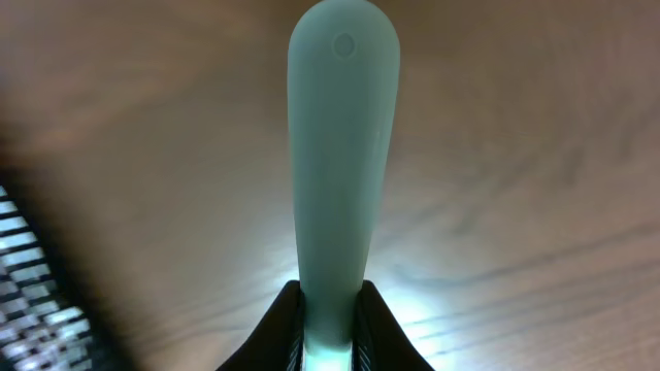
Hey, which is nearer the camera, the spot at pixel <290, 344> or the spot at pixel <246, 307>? The spot at pixel <290, 344>.
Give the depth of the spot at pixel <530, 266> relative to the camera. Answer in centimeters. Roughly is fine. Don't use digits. Twenty-four centimetres.
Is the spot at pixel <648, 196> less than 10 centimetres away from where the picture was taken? No.
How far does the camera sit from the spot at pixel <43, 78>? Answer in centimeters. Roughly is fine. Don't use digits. Twenty-four centimetres.
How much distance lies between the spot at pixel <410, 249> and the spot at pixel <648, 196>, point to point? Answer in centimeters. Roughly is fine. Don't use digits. Sixteen centimetres.
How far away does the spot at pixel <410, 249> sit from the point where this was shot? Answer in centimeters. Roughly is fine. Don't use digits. Twenty-four centimetres.
